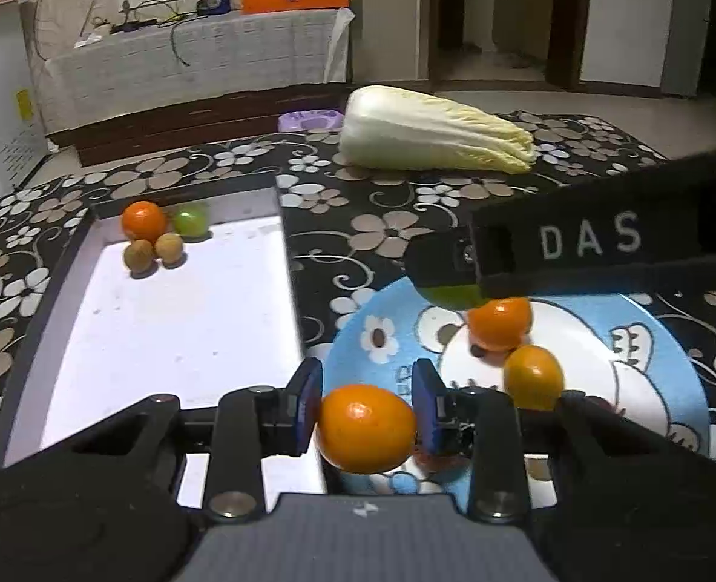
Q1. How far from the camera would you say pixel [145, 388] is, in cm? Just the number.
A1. 24.9

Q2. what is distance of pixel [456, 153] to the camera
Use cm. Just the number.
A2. 43.1

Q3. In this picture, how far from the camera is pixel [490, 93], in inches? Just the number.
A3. 90.1

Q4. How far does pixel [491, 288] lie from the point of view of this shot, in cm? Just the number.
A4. 8.4

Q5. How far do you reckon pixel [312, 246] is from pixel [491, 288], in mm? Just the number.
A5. 289

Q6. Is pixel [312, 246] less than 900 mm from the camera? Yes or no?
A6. yes

